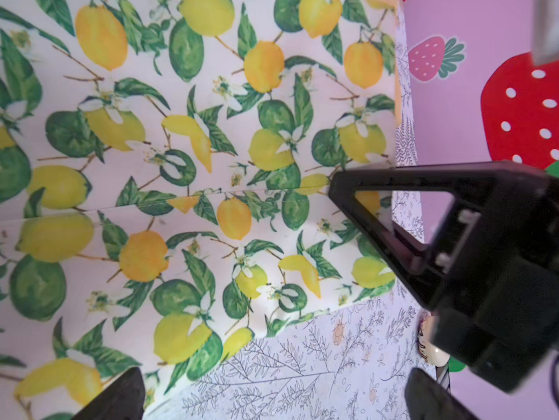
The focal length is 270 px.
[INFO] closer to viewer the point at 314,103 vs the point at 68,68: the point at 68,68
[INFO] closer to viewer the point at 172,246 vs the point at 70,315: the point at 70,315
[INFO] closer to viewer the point at 291,18 vs the point at 298,413: the point at 291,18
[INFO] distance from camera to the point at 312,114: 6.7 inches
[INFO] real distance the point at 291,18 to the point at 172,246: 5.5 inches
